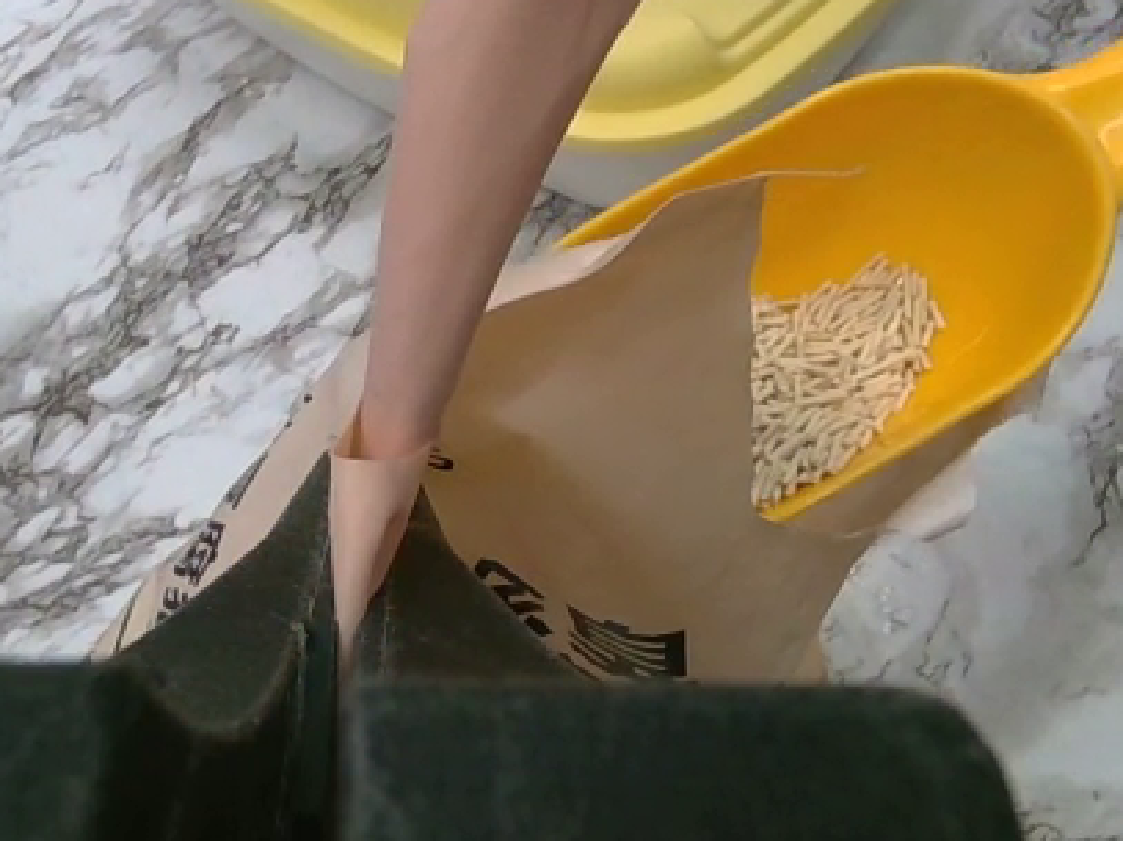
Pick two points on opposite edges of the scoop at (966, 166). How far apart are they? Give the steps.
Actual span ≈ 5.1 cm
Edges: (913, 69), (1064, 341)
Span in pixels = sqrt((1064 - 913)^2 + (341 - 69)^2) = 311 px
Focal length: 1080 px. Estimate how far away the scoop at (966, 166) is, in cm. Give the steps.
Depth = focal length * actual span / span in pixels = 1080 * 5.1 / 311 = 17.7 cm
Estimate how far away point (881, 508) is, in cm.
18.0
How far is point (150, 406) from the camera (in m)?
0.456
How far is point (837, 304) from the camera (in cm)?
20.9
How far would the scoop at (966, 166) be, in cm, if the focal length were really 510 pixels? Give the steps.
Depth = focal length * actual span / span in pixels = 510 * 5.1 / 311 = 8.4 cm
